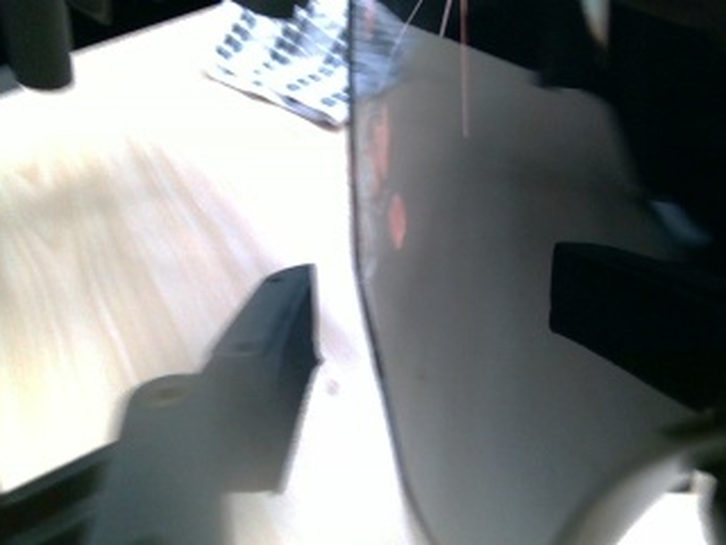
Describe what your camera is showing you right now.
I'm looking at a pale, brightly lit wood-grain surface, with dark gripper parts reaching in from the edges. A large grey, sheet-like thing with a dark edge fills much of the middle and right of the view. Near the top there is a white item with a dark blue pattern, partly behind the grey sheet.
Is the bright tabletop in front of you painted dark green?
No, the tabletop is a pale, light wood colour.
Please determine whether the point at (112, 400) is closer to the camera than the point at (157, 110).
Yes
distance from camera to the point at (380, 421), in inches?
Approx. 7.4 inches
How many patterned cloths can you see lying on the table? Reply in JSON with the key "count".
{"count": 1}
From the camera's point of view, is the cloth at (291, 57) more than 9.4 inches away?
Yes
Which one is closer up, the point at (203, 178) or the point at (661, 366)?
The point at (661, 366)
